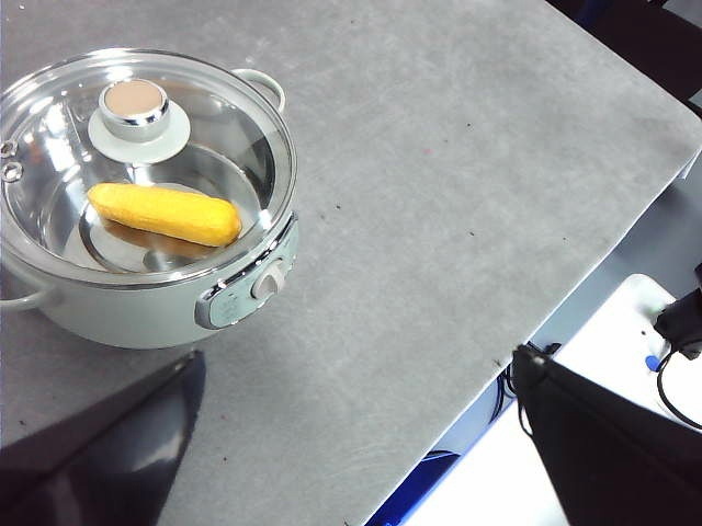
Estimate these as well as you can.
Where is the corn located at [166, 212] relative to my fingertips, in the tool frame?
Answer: 16.3 centimetres left, 3.5 centimetres down and 29.5 centimetres forward
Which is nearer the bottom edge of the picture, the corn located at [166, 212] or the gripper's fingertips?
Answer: The gripper's fingertips
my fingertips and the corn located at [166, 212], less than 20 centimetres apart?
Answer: No
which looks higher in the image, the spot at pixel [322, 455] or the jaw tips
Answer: The jaw tips
